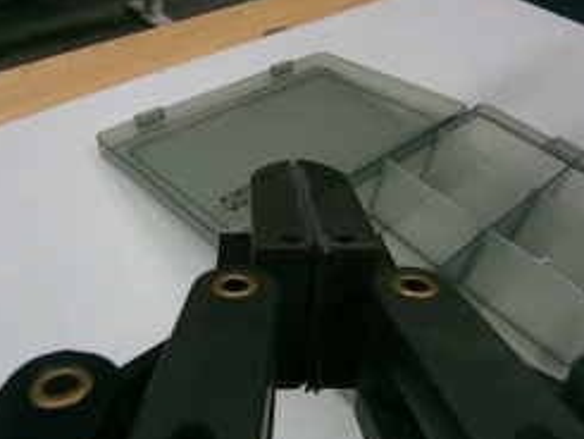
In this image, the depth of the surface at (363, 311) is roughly 8.1cm.
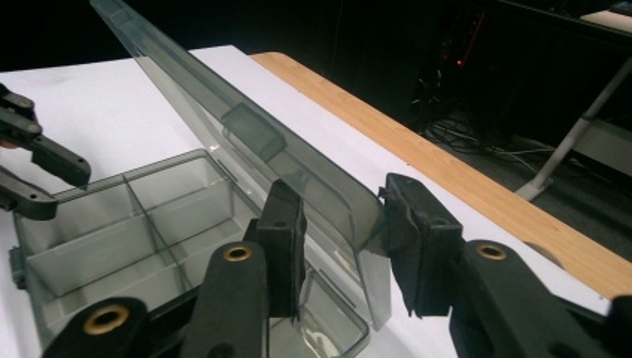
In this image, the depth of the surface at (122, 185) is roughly 24.2cm.
